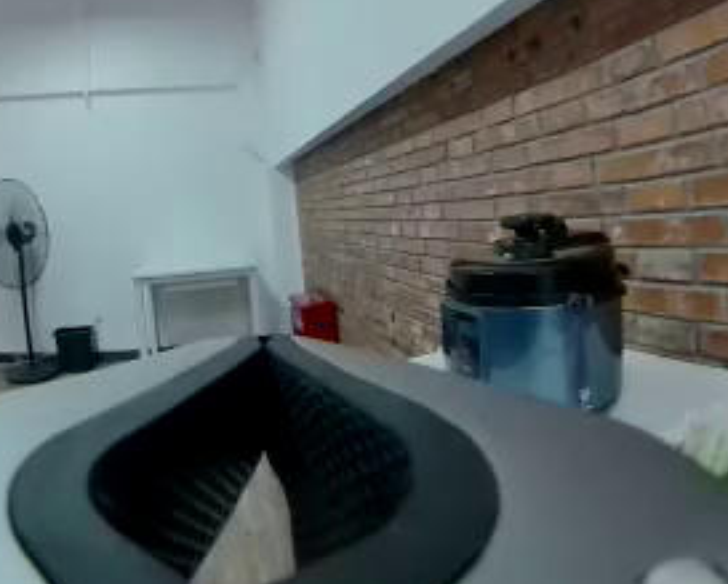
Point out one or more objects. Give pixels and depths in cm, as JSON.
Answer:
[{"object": "rice cooker", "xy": [534, 313], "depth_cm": 51.9}]

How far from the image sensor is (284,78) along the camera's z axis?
6.982 ft

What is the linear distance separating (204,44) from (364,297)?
2339 mm

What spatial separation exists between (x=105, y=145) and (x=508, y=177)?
2739mm

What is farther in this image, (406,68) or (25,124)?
(25,124)

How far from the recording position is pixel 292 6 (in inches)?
69.19

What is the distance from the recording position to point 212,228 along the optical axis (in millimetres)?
2786

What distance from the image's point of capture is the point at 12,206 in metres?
2.220

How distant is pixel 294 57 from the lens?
1.879 meters

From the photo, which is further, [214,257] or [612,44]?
[214,257]

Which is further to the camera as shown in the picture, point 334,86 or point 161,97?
point 161,97

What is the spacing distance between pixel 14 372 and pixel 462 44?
3.340 meters

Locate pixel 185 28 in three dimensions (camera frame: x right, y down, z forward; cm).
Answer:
(-136.3, -201.7, 245.9)

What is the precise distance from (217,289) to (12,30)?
270.5cm

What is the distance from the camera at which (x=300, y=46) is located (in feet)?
5.815

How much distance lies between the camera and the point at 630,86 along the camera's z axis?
0.617 m

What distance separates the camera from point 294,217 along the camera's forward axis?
2949 millimetres

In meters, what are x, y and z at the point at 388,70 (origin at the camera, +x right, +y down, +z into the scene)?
(0.095, -0.637, 1.079)
